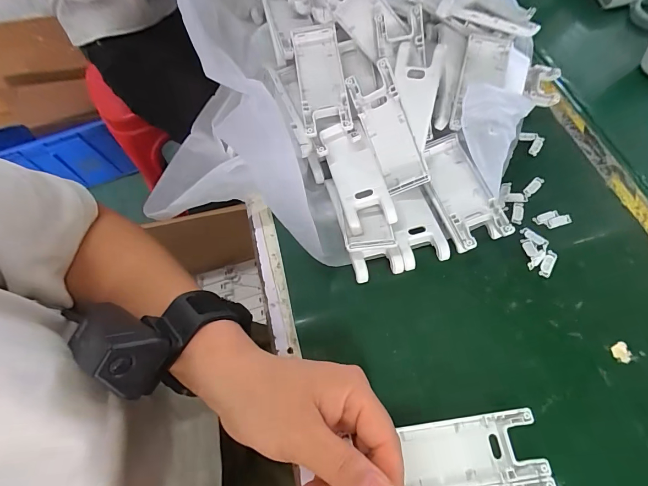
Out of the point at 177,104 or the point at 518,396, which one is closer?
the point at 518,396

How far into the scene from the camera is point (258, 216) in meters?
0.322

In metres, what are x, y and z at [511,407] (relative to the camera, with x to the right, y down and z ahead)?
(0.127, 0.111, 0.225)

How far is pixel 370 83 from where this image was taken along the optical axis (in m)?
0.321

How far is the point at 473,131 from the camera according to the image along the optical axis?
0.262 metres

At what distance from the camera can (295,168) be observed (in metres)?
0.220

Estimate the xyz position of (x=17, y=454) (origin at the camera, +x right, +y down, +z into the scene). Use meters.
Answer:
(-0.130, 0.090, 0.161)

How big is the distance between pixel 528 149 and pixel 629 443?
0.248m

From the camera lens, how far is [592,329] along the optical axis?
24.5cm

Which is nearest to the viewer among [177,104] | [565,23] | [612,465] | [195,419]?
[612,465]

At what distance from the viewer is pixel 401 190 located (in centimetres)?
28.8

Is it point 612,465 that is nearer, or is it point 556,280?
point 612,465

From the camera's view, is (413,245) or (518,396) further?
(413,245)

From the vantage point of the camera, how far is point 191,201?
0.297 meters

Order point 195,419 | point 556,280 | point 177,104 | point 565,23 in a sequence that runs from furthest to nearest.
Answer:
1. point 177,104
2. point 565,23
3. point 195,419
4. point 556,280

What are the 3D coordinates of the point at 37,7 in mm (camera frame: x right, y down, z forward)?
(-874, -725, 1171)

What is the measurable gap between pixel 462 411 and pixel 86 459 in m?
0.213

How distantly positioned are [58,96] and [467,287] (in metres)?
1.428

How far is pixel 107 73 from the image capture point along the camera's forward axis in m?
0.834

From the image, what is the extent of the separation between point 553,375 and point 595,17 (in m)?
0.543

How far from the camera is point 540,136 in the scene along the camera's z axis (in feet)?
1.054

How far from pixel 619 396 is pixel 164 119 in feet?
3.039

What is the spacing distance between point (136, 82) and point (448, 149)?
0.769 m
